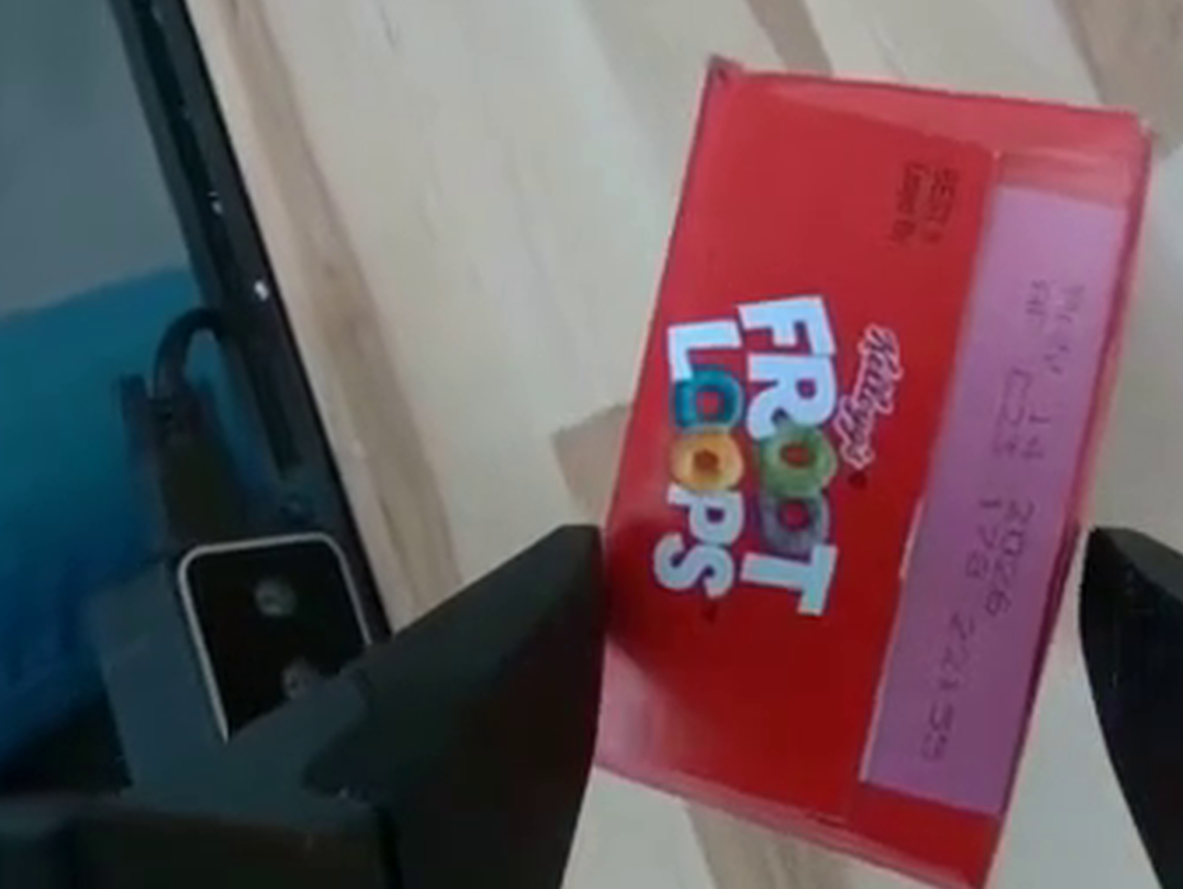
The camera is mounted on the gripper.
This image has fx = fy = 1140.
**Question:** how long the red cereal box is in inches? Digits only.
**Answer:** 2.7

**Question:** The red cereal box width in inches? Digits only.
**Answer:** 1.6

